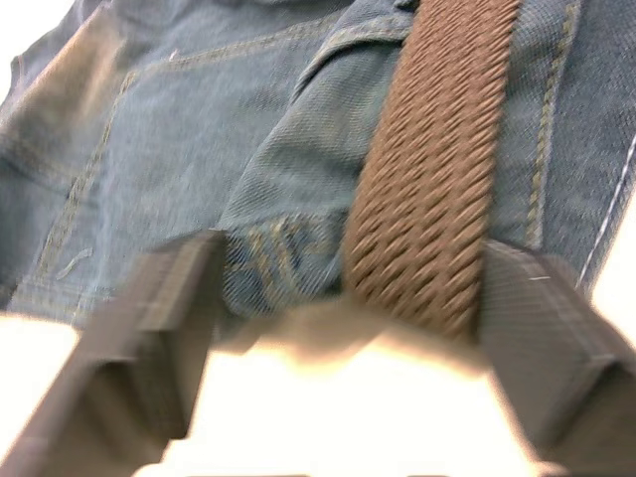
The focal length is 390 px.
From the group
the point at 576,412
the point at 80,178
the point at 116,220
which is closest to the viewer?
the point at 576,412

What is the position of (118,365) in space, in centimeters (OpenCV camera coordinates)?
(-3.0, 1.9, 5.8)

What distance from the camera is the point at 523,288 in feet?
0.231

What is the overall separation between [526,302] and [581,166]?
51 mm

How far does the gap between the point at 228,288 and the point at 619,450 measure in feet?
0.288

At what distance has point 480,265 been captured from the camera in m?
0.080

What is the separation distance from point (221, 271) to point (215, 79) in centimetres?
14.1

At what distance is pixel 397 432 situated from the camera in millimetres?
107

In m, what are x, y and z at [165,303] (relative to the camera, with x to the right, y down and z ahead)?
(-0.025, 0.011, 0.064)

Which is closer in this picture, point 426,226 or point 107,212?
point 426,226

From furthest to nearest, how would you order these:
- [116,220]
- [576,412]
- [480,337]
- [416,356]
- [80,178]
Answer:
[80,178] → [116,220] → [416,356] → [480,337] → [576,412]

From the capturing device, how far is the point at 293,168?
0.388ft

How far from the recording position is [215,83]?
197 millimetres

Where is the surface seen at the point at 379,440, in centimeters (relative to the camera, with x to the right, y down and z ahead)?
(1.7, 5.7, 10.9)

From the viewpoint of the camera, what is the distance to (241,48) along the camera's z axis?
0.201 m

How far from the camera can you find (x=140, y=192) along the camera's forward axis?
18.2 cm

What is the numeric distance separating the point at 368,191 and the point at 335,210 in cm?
1.2

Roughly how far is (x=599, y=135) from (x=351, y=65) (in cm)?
7.4

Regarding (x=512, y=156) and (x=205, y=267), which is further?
(x=512, y=156)

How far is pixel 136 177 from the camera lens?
0.621 feet

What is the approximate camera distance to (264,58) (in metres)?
0.187

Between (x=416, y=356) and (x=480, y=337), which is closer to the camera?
(x=480, y=337)

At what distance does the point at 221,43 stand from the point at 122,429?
205 millimetres
